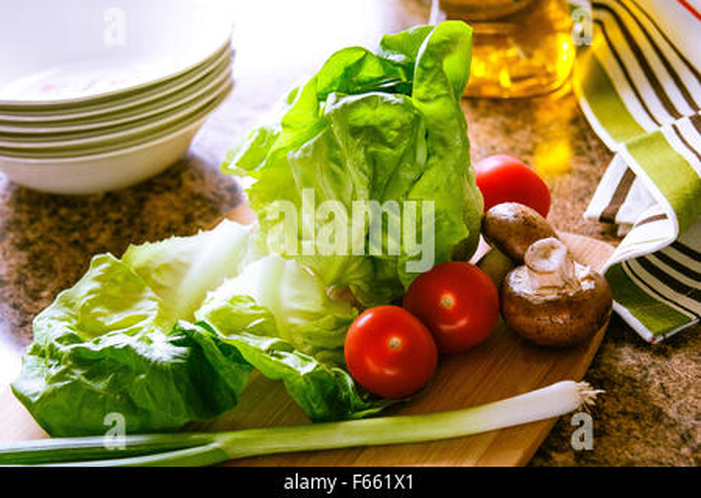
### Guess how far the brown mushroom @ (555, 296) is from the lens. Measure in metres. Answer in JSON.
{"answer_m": 0.638}

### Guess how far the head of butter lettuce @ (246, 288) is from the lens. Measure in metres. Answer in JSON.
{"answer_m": 0.684}

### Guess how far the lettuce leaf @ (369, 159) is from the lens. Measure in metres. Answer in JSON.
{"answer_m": 0.643}

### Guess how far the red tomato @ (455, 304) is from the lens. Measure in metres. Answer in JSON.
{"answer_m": 0.644}

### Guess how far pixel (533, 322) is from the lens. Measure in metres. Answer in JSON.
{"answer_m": 0.644}

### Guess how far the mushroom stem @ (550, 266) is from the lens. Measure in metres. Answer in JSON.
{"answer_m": 0.637}

